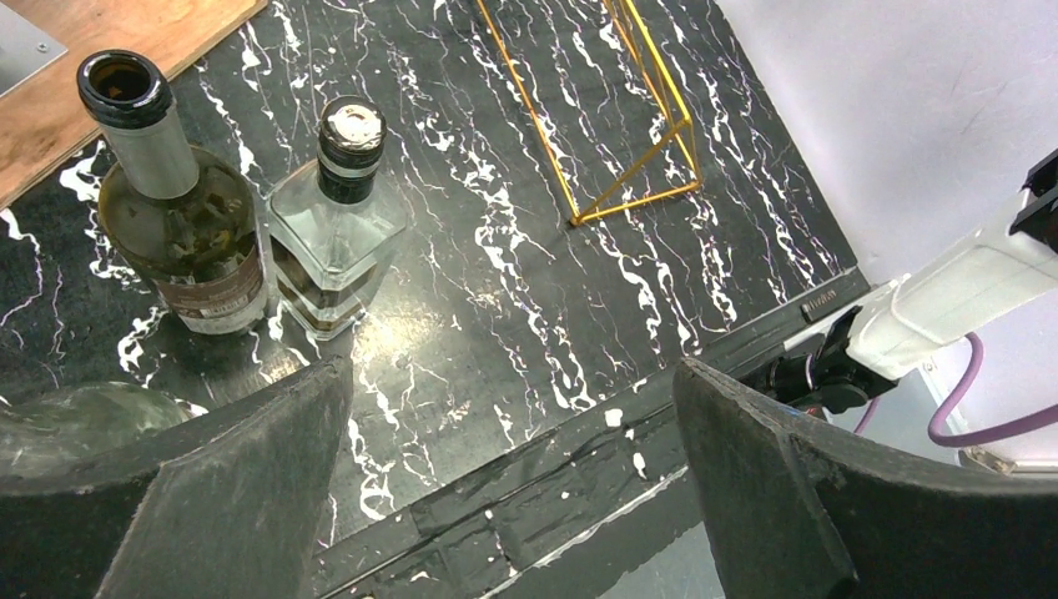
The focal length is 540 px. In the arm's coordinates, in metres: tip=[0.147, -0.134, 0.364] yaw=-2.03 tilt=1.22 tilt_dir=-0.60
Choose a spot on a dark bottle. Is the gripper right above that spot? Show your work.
Dark bottle: pixel (177, 224)
Spot straight below the gripper: (360, 445)
Gap right in the image ≈ -0.121 m
Gap up in the image ≈ 0.092 m
Image right, in the arm's axes = (cos(yaw), sin(yaw)) = (cos(-2.03), sin(-2.03)) = (-0.443, -0.896)
Image up, in the arm's axes = (-sin(yaw), cos(yaw)) = (0.896, -0.443)
Move = gap right · image right + gap up · image up = -0.121 · (-0.443, -0.896) + 0.092 · (0.896, -0.443) = (0.136, 0.068) m
Target = tip + move = (0.147, -0.134) + (0.136, 0.068) = (0.283, -0.066) m
Distance to move = √(0.136² + 0.068²) = 0.152 m
Lined up (within 0.02 m)? 0.152 ≥ 0.02, so no
